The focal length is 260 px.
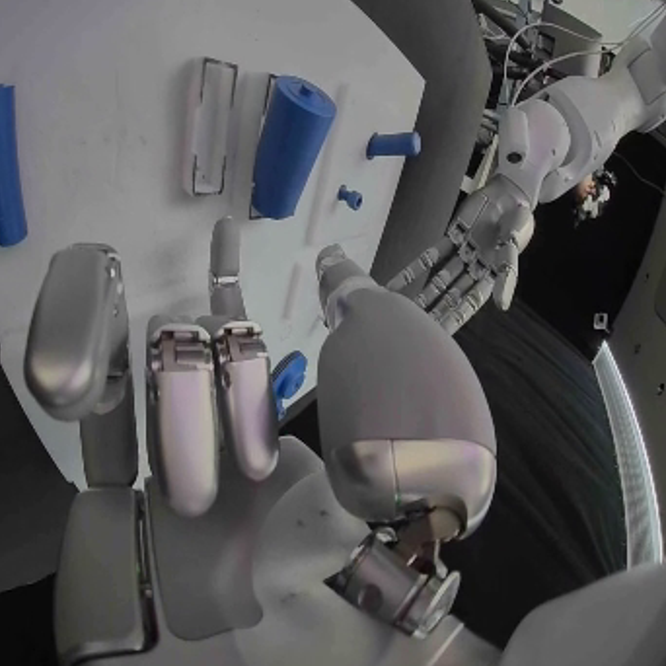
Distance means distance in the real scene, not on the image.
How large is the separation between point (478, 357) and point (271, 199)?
159.4 centimetres

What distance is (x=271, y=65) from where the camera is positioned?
0.112m

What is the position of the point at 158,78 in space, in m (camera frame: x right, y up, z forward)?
(-0.074, 0.090, 0.074)

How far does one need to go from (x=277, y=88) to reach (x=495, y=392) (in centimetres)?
154.5

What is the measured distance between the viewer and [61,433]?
0.105 meters

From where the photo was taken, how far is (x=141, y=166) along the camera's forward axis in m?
0.089

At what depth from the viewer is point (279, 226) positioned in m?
0.185

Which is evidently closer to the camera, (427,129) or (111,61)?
(111,61)

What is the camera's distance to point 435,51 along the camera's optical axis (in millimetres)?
243

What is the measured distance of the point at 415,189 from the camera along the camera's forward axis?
38.2 cm

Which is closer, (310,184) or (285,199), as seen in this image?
(285,199)

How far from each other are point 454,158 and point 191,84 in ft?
1.804

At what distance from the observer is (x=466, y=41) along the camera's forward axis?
0.298m

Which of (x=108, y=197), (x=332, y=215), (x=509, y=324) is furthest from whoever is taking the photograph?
(x=509, y=324)

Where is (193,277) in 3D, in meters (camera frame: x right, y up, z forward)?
(-0.087, 0.027, 0.146)

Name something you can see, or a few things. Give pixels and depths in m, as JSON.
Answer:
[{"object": "cylinder", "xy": [291, 145], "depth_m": 0.113}]

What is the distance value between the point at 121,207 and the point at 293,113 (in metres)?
0.092

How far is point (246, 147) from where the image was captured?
12.8cm
